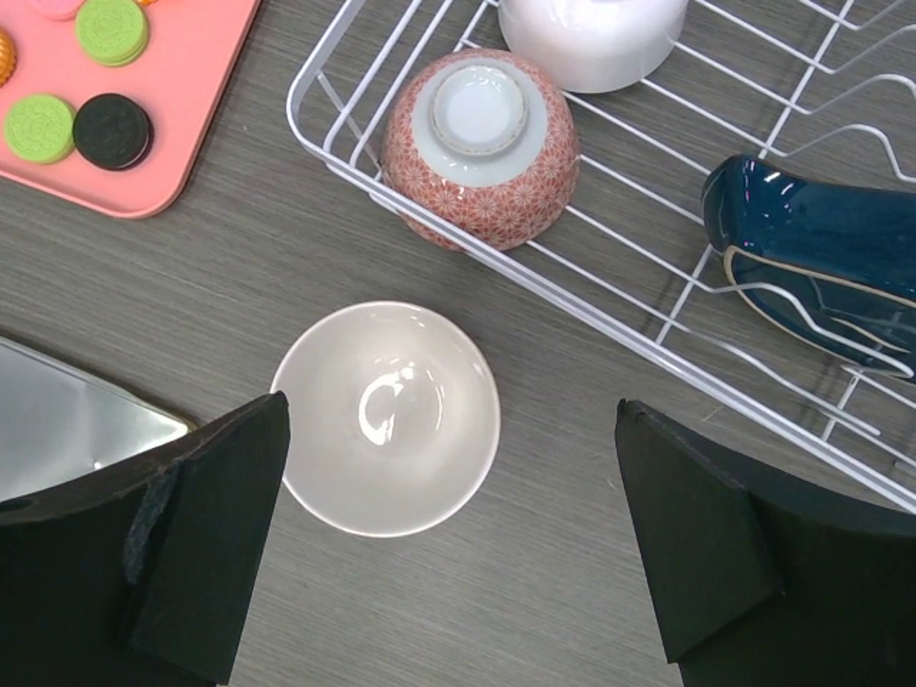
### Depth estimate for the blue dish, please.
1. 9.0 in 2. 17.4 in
1. 9.0 in

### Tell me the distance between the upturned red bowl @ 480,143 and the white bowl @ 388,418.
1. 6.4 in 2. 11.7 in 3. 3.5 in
1. 6.4 in

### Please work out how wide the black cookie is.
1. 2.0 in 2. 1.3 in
1. 2.0 in

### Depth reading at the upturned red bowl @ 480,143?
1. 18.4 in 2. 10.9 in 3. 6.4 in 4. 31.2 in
2. 10.9 in

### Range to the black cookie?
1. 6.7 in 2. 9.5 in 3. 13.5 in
3. 13.5 in

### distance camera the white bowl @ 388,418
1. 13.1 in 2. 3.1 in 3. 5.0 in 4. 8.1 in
1. 13.1 in

